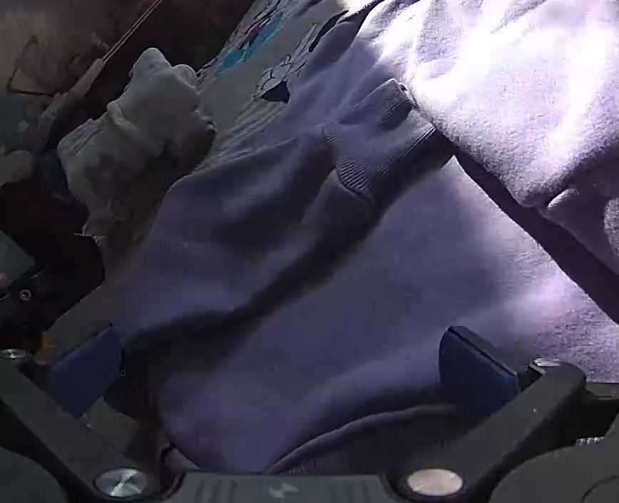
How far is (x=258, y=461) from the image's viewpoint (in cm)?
20.1

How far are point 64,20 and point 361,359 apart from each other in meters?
2.259

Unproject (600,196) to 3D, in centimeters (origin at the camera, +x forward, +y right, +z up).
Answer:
(13.7, 8.4, 1.4)

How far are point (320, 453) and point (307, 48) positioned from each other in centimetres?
49.8

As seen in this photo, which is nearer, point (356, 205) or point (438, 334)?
point (438, 334)

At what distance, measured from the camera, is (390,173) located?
0.254 meters

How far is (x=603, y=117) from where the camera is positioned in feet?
0.455

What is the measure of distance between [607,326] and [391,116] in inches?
6.86

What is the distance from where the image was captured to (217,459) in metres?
0.217

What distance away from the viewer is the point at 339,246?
0.260 metres

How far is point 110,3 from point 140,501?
2471mm

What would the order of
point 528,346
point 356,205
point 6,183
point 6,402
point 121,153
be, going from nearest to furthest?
point 6,402
point 528,346
point 356,205
point 121,153
point 6,183

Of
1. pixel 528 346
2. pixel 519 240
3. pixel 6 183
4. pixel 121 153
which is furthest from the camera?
pixel 6 183

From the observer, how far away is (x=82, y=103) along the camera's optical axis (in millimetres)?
1381

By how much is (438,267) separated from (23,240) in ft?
4.600

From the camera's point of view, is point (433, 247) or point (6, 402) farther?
point (433, 247)

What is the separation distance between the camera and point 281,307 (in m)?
0.263

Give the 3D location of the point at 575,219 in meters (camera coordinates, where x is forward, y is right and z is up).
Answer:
(0.144, 0.079, 0.008)

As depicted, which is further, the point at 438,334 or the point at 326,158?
the point at 326,158

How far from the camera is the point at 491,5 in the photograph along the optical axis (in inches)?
10.26

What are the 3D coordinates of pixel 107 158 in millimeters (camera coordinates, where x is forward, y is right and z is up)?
(604, -244, 110)

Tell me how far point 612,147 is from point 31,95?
201.0 cm

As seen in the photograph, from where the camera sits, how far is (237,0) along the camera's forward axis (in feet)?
4.757
